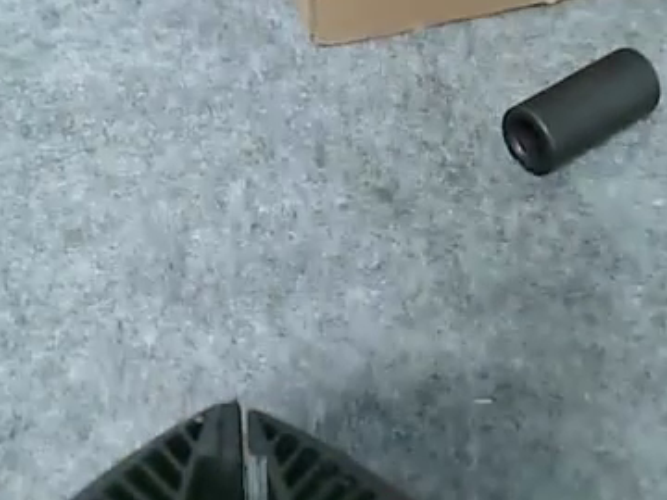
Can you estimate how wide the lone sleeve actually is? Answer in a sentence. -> The width of the lone sleeve is 0.7in.
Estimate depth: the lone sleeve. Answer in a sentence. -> The picture puts the lone sleeve at a depth of 7.7in.
